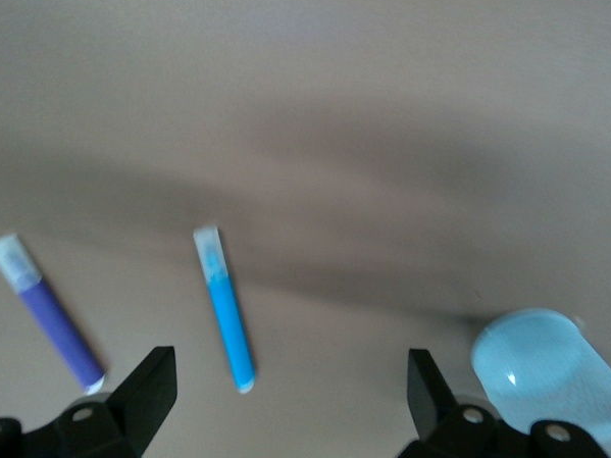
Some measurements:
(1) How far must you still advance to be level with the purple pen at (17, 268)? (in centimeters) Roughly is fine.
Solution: 10 cm or so.
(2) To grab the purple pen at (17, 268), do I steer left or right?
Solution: Should be left.
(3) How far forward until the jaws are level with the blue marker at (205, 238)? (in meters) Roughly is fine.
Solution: 0.09 m along the approach axis.
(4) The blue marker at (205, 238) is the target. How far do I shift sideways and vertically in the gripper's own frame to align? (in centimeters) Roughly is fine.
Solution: You'd move 6 cm left and 3 cm up.
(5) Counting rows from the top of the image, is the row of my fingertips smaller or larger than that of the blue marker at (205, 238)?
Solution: The row number is larger for the fingertips.
